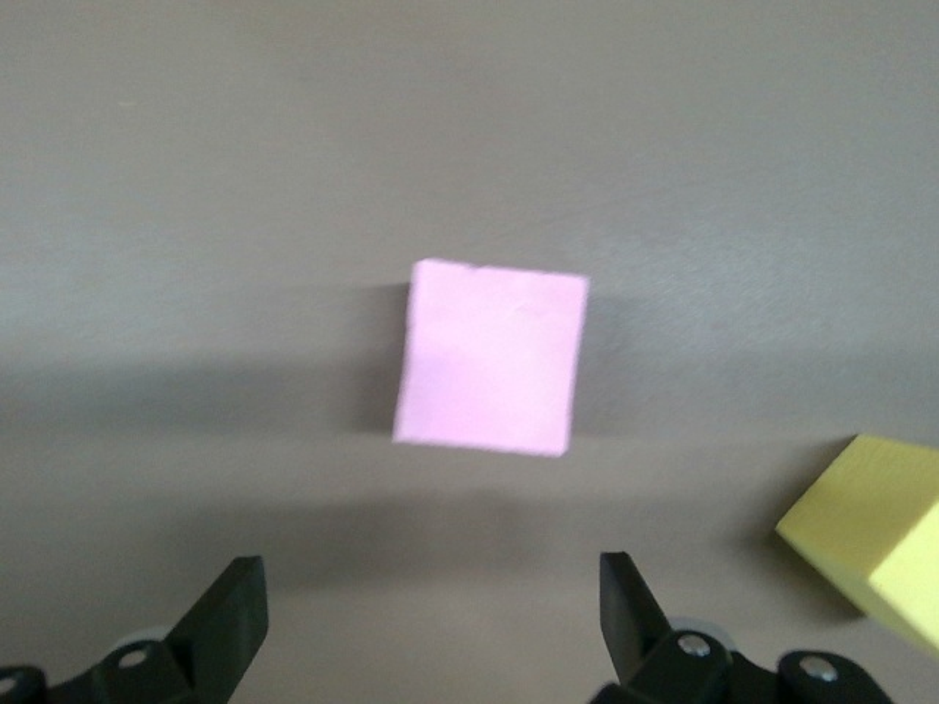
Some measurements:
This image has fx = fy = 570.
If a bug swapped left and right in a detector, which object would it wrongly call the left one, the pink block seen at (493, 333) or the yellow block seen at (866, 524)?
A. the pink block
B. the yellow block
B. the yellow block
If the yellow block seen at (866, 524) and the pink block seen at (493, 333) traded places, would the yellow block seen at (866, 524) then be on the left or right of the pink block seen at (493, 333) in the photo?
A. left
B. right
A. left
